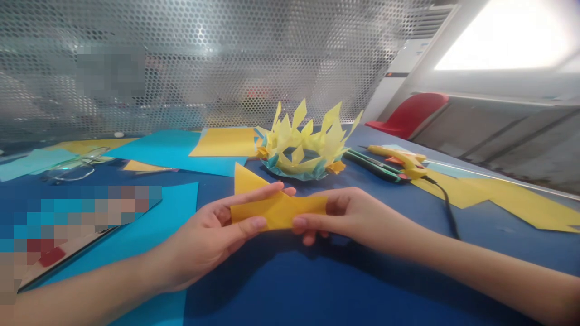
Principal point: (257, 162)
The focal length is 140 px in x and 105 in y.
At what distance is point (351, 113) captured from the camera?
0.54 metres

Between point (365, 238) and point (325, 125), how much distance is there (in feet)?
0.82

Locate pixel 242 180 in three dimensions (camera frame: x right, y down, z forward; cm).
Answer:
(-1.7, 2.7, 16.5)

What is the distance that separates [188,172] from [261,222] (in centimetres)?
20.7

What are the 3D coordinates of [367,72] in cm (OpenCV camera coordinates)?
(34.0, -37.3, 44.2)

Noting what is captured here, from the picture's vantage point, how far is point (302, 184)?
0.25 metres

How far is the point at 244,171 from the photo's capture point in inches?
6.70

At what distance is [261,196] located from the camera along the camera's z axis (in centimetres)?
14.4

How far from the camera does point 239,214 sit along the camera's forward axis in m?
0.14

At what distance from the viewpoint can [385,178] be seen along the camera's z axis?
0.26 m

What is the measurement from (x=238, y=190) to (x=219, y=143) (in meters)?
0.25

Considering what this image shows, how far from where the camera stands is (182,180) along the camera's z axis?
0.26 m

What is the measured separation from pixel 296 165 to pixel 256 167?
9.0 cm

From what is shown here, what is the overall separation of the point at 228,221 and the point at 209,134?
35.2 centimetres

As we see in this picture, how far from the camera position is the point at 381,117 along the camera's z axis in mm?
2293

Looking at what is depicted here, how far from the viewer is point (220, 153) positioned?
33.3cm

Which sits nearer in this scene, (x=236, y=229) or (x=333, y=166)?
(x=236, y=229)

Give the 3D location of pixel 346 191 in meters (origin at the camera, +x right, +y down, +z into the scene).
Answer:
(0.097, 0.041, 0.156)

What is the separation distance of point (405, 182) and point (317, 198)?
8.65 inches
